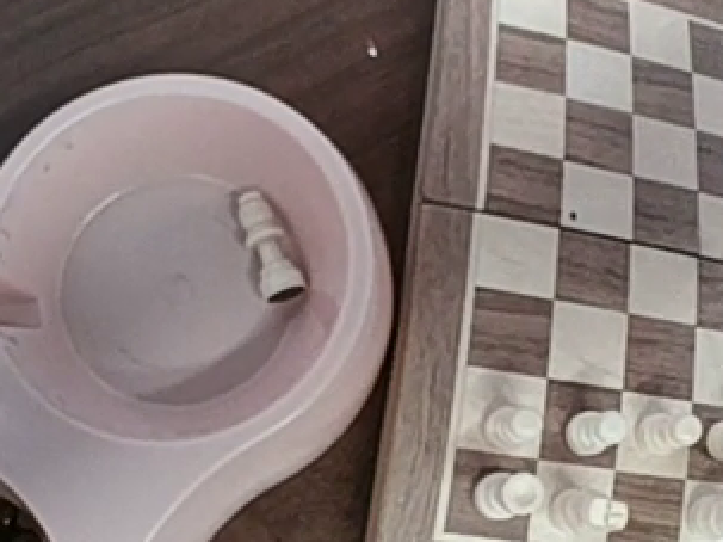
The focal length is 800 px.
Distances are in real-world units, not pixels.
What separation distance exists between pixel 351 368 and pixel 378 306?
2.4cm

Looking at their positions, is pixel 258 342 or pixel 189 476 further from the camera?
pixel 258 342

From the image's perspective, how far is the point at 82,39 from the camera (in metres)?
0.334

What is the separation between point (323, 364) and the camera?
253mm

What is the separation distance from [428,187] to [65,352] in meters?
0.148

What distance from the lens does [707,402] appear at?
11.44 inches

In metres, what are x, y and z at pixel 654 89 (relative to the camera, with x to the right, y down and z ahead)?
(0.128, -0.079, 0.329)

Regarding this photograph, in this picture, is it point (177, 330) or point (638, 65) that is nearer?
point (177, 330)

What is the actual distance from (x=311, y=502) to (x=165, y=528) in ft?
0.222

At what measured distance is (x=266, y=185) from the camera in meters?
0.300

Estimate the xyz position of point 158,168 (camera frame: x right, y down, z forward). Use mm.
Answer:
(-78, -40, 303)

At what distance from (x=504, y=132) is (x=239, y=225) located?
11.0cm

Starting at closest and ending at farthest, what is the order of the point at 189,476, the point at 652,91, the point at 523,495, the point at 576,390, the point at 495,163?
the point at 189,476, the point at 523,495, the point at 576,390, the point at 495,163, the point at 652,91

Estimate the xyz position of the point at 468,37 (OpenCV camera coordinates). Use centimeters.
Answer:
(4.6, -9.7, 32.5)

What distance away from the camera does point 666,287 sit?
302 mm

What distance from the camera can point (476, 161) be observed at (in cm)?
30.8

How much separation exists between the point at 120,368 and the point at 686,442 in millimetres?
211

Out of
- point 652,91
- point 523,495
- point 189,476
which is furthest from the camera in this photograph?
point 652,91

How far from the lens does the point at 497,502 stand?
26.5 cm

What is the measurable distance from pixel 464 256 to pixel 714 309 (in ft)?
0.348

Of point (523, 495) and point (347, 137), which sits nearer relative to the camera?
point (523, 495)

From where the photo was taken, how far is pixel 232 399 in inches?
10.76

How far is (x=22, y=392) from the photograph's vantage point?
0.782ft
